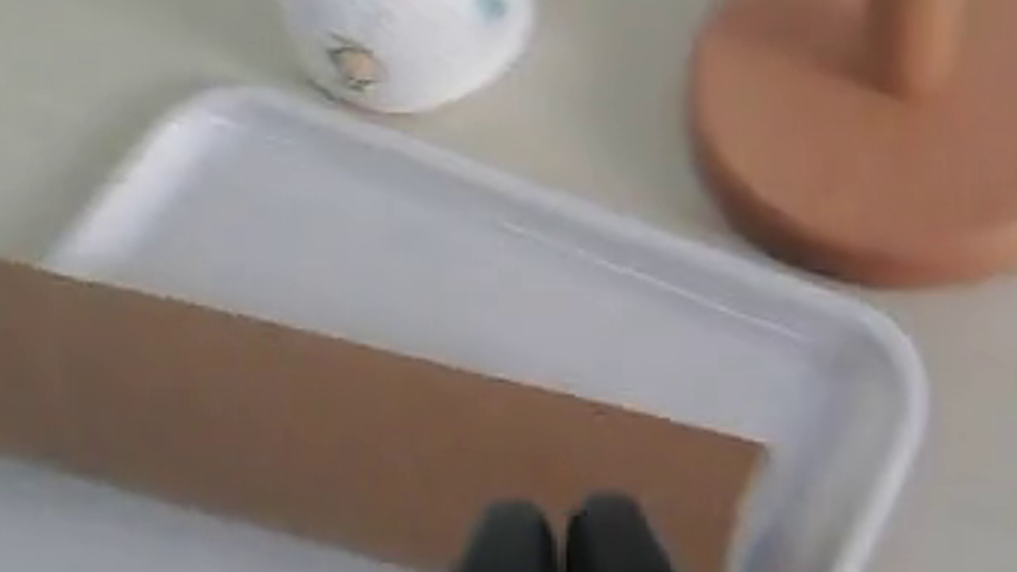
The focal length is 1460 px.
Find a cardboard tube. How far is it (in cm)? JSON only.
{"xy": [321, 440], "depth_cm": 35.4}
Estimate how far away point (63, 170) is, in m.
0.48
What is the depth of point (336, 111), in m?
0.47
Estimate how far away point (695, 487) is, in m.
0.33
